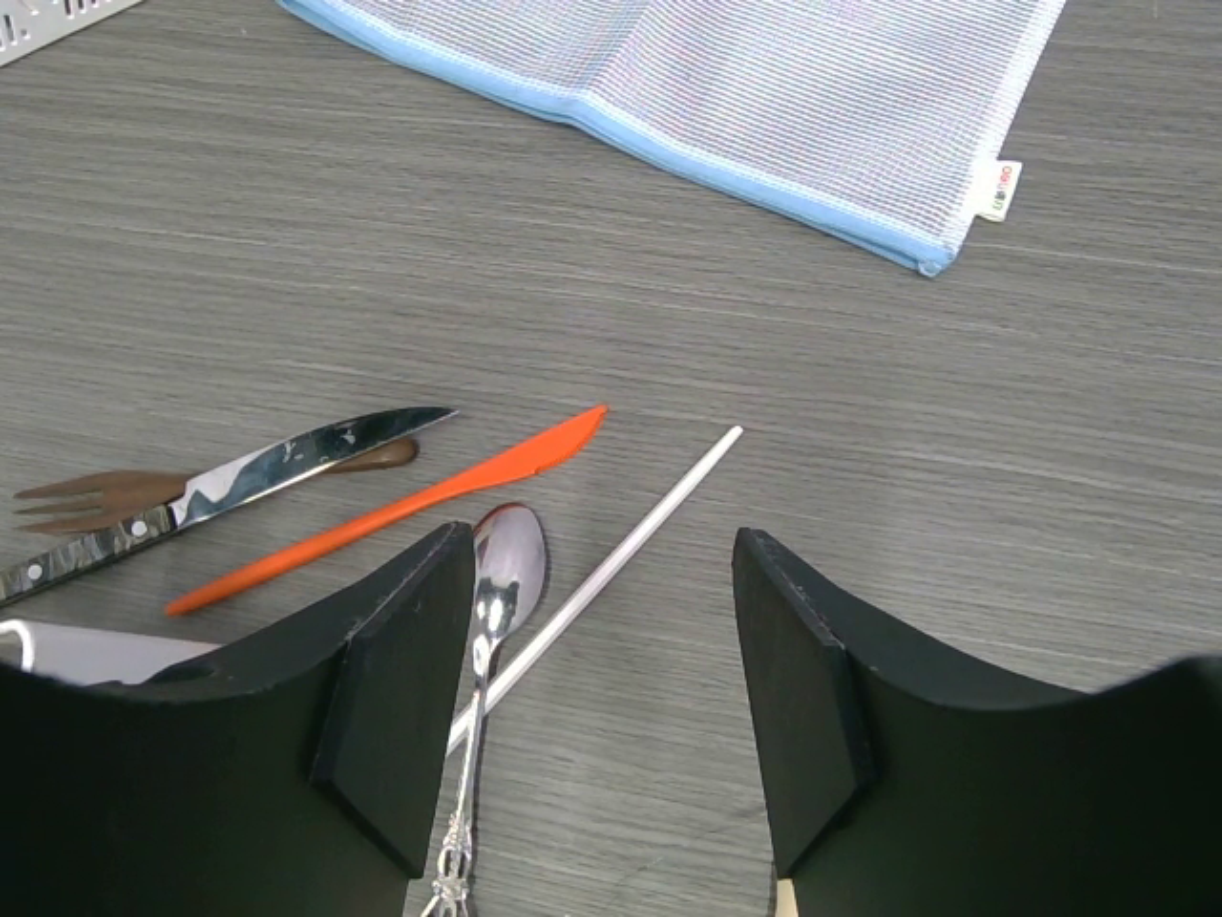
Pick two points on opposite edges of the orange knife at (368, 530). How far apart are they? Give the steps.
True span ≈ 18.1 cm
Opposite edges: (182, 615), (601, 425)
Span in the image = √((601 − 182)² + (615 − 425)²) = 460 px
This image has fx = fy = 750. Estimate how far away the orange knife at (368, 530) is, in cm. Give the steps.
Depth = focal length × true span ÷ span in the image = 750 × 18.1 ÷ 460 = 29.5 cm
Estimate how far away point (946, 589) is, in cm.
27.1
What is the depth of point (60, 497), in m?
0.305
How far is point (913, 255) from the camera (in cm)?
29.1
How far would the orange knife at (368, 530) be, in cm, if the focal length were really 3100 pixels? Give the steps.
Depth = focal length × true span ÷ span in the image = 3100 × 18.1 ÷ 460 = 122.0 cm
